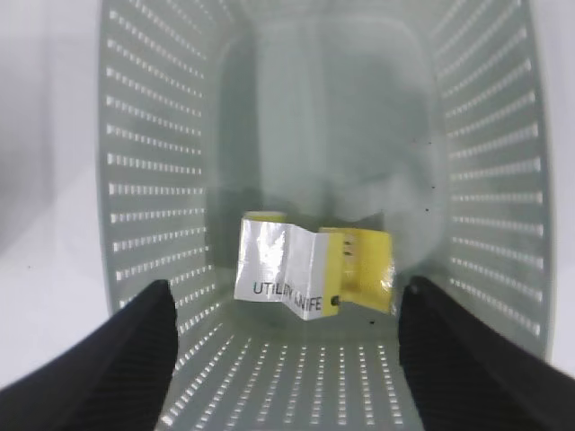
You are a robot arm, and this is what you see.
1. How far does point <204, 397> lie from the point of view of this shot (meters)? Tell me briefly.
That's 0.187 metres.
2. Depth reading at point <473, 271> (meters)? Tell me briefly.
Around 0.202 metres.
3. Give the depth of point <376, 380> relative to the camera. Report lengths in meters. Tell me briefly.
I'd estimate 0.201 metres.
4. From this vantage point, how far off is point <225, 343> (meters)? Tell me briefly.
Point <225, 343> sits about 0.228 metres away.
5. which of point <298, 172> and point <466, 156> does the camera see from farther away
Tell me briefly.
Point <298, 172> sits farther back.
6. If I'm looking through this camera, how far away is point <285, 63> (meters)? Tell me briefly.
The camera is 0.244 metres from point <285, 63>.
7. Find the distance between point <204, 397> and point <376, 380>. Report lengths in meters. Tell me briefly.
That's roughly 0.077 metres.
